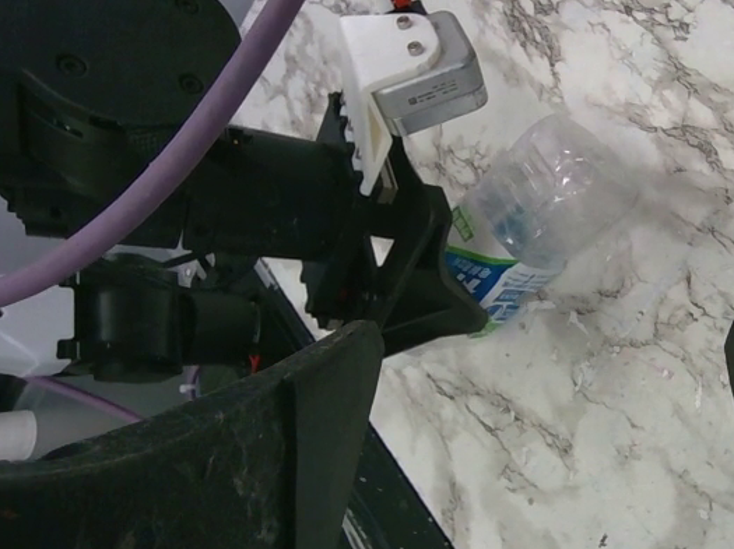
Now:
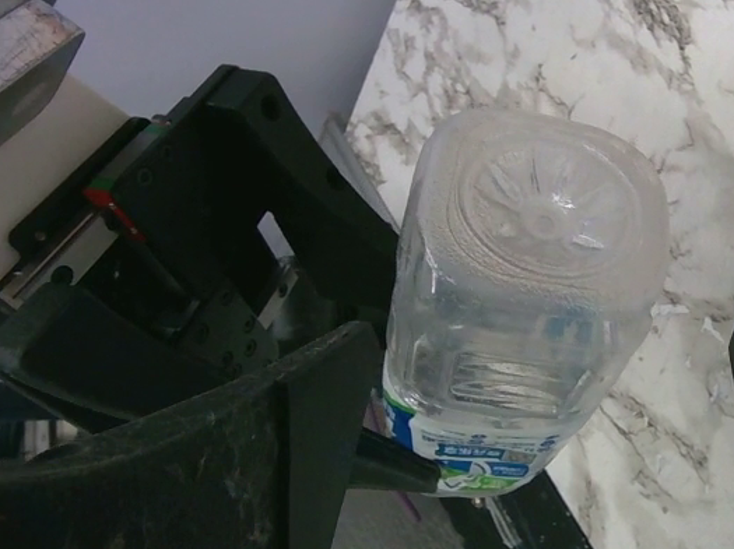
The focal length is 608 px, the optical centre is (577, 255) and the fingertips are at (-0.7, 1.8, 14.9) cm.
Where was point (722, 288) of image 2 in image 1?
[586, 283]
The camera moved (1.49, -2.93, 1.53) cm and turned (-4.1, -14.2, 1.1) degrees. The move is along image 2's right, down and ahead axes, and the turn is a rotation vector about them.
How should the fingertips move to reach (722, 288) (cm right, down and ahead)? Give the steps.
Same point in image 1: (586, 283)
Lens distortion: small
Without the rotation = (586, 283) rotated by (4.1, 14.2, -1.1) degrees = (741, 238)
Disparity in y = 238 - 288 = -50 px
Pixels from centre = 238 - 255 = -17 px
Depth = (focal length * move down - pixels from centre * move ahead) / disparity = (608 * (-2.93) - (-17) * 1.53) / (-50) = (-1781.44 - (-26.01)) / (-50) = -1755.43 / (-50) = 35.1 cm
Right of the camera = (x - centre x) * depth / focal length = (722 - 577) * 35.1 / 608 = 8.4 cm
Down from the camera = (y - centre y) * depth / focal length = (288 - 255) * 35.1 / 608 = 1.9 cm
Offset = (right, down, depth) - fingertips = (8.4, 1.9, 35.1) - (-0.7, 1.8, 14.9) = (9.1, 0.1, 20.2) cm
Would closing now pinch that exact spot? no
